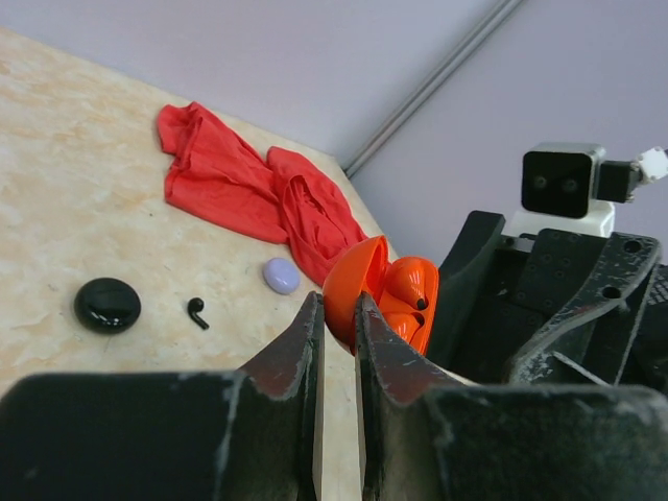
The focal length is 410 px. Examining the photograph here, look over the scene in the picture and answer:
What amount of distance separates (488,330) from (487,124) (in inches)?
27.15

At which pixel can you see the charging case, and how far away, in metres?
[349,287], 0.141 metres

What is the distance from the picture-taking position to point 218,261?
0.47 m

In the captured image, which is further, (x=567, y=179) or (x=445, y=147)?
(x=445, y=147)

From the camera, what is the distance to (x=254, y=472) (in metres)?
0.05

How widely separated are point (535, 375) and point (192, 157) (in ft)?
1.54

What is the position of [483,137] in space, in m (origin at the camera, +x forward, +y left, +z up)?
(0.819, -0.291, 0.230)

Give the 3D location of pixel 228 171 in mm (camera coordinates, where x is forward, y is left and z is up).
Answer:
(538, 147, 105)

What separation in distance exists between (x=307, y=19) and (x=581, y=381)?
2.115 ft

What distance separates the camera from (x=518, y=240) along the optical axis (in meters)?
0.25

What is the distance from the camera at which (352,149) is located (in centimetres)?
96.8

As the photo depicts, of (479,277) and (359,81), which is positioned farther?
(359,81)

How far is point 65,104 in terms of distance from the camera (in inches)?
17.87

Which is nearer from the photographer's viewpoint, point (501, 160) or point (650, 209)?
point (650, 209)

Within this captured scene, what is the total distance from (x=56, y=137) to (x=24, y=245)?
6.03 inches

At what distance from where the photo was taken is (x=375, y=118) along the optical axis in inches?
35.95

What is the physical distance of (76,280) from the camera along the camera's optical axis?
13.14 inches

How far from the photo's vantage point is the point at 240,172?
552 mm
